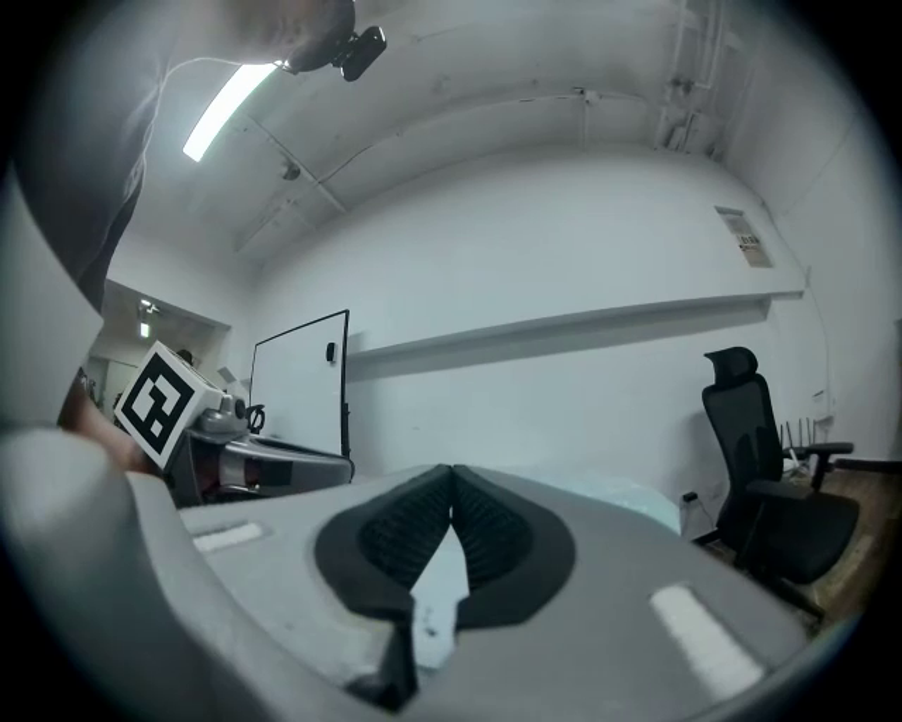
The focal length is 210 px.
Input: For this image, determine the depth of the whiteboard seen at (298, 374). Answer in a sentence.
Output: The depth is 127.7 centimeters.
